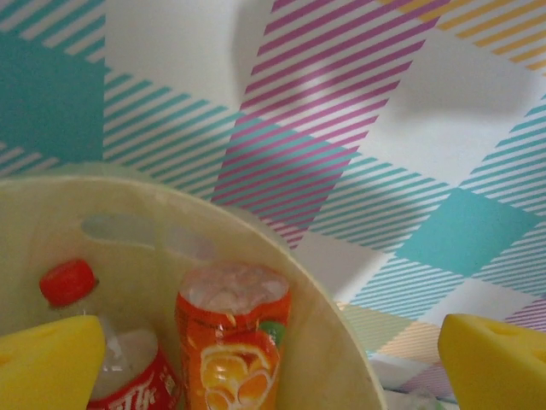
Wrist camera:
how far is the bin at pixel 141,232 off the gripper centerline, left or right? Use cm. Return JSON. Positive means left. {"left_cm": 8.5}
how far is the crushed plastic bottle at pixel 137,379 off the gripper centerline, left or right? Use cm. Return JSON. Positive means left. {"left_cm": 8.8}
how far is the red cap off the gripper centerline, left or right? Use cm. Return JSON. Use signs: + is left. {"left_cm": 12.4}
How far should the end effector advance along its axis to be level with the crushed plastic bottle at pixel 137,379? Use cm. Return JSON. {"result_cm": 8.1}
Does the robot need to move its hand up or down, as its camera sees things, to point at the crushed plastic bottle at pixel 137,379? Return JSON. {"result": "down"}
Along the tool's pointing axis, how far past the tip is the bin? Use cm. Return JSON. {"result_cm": 12.4}
